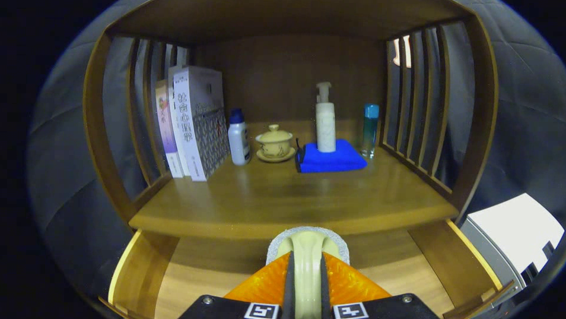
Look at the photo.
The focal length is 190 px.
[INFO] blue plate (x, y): Not in the image.
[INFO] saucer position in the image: x=277, y=159
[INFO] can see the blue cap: Yep.
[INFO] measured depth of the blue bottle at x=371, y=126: 42.3 centimetres.
